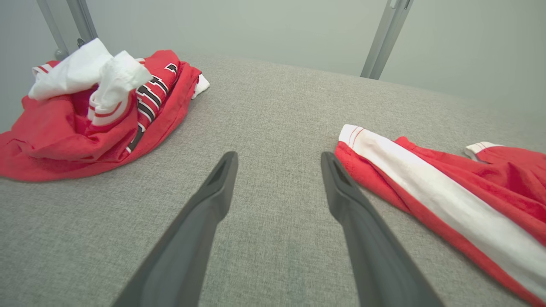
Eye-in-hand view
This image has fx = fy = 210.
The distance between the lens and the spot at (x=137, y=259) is 13.5 centimeters.
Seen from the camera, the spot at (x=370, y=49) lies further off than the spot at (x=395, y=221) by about 47.4 centimeters.
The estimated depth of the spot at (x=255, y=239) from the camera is 15.0 centimeters.
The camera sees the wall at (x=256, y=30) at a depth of 64.9 centimeters.
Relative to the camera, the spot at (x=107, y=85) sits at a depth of 14.9 centimeters.
